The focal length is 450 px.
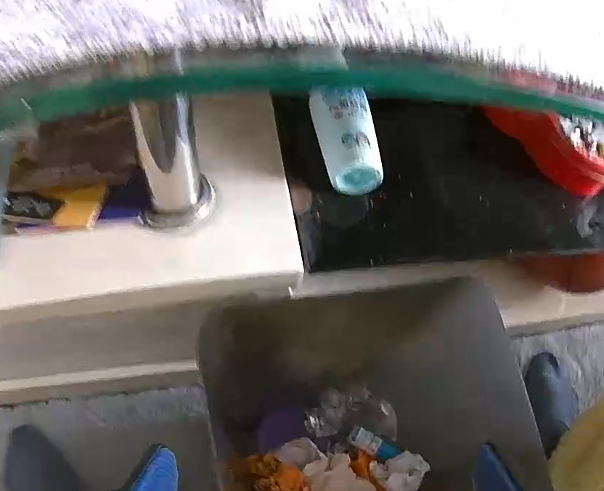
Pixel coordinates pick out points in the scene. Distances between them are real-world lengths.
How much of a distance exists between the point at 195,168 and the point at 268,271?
0.259 feet

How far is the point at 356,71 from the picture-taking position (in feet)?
0.456

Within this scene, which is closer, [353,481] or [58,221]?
[58,221]

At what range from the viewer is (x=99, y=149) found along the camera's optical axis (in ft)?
0.983

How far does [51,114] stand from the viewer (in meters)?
0.124

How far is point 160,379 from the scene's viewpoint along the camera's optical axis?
1.373 ft

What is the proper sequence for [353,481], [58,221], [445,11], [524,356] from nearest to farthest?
[445,11]
[58,221]
[353,481]
[524,356]

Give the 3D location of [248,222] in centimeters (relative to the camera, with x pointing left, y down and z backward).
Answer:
(3.5, -1.5, -29.3)

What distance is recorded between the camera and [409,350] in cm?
25.2

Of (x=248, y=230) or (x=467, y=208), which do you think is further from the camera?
(x=467, y=208)

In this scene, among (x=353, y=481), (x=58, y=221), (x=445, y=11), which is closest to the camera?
(x=445, y=11)

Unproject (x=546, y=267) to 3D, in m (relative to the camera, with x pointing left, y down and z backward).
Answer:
(-0.281, 0.016, -0.465)

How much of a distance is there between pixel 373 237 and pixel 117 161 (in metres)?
0.189

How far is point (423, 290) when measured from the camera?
0.271m

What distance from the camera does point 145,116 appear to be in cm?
21.4

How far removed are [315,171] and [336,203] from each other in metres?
0.031

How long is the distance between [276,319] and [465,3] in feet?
0.637

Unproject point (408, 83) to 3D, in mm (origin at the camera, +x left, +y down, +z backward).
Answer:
(-35, -57, -145)

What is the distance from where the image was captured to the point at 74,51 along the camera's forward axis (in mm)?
124

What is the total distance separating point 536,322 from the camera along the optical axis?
487mm

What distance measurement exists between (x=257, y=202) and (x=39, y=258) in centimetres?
15.1

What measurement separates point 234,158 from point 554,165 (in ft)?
0.929

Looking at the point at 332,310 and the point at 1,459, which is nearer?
the point at 332,310
